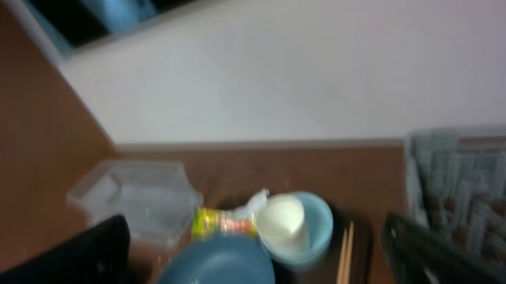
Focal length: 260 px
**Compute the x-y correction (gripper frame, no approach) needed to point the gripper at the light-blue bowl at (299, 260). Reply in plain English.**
In the tool frame, pointing the fingers straight at the light-blue bowl at (299, 260) calls for a shift of 7.2 cm to the right and 25.5 cm down.

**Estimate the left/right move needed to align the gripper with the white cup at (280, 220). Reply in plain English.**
Close to 4.4 cm to the right.

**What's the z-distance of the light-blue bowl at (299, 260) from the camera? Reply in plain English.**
The light-blue bowl at (299, 260) sits about 38.7 cm away.

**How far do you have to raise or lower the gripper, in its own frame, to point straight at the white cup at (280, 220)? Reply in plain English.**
The TCP, moving up or down in the tool frame to center on the white cup at (280, 220), needs to go 20.3 cm down.

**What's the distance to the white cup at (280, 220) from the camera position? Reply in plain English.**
39.2 cm, roughly.

